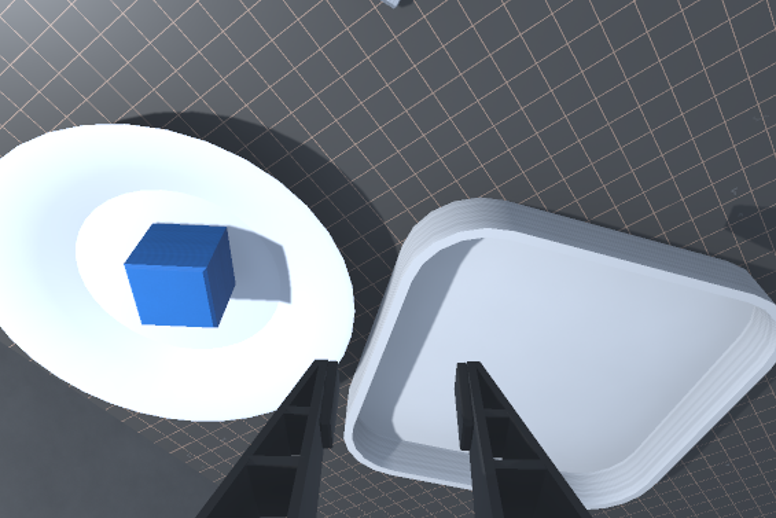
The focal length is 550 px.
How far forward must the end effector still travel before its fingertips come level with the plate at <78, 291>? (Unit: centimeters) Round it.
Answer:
11 centimeters
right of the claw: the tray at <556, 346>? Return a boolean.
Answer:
true
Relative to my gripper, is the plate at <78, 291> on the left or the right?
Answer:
left
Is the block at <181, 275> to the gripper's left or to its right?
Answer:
left
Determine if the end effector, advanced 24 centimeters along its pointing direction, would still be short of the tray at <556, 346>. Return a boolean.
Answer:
false
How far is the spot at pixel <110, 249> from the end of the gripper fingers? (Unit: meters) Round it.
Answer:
0.18 meters
